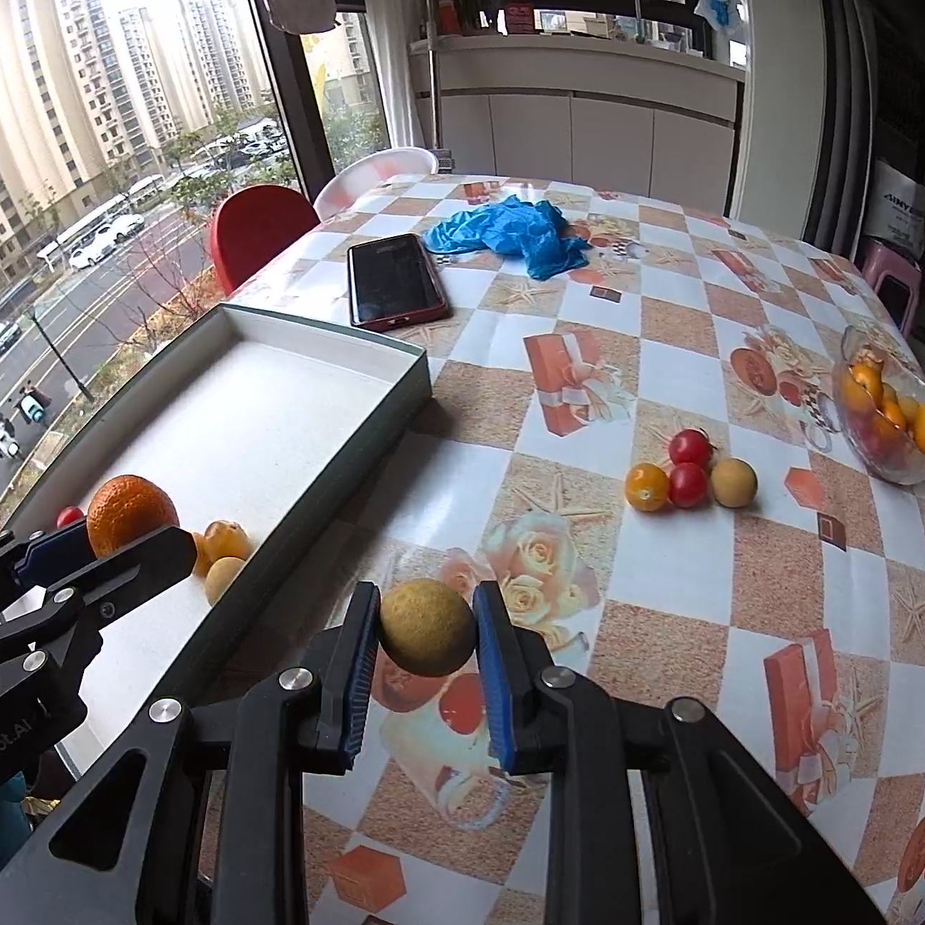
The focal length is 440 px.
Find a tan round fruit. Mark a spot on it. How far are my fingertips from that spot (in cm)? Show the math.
Where the fingertips would meet: at (427, 607), depth ≈ 12.9 cm
Tan round fruit: at (428, 630), depth ≈ 10.5 cm
Forward = object depth − fingertip depth = 10.5 − 12.9 = -2.4 cm
Right of the fingertips ≈ 0.0 cm
Down from the fingertips ≈ -0.1 cm
Total distance = √(forward² + right² + down²) = √((-2.4)² + 0.0² + (-0.1)²) = 2.4 cm
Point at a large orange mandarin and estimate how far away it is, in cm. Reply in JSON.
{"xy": [128, 505], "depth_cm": 11.8}
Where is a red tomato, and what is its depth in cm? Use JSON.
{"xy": [689, 479], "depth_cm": 18.6}
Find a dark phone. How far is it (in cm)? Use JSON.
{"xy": [393, 287], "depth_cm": 33.8}
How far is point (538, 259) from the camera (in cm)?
32.8
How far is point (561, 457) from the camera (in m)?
0.225
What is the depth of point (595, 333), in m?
0.283
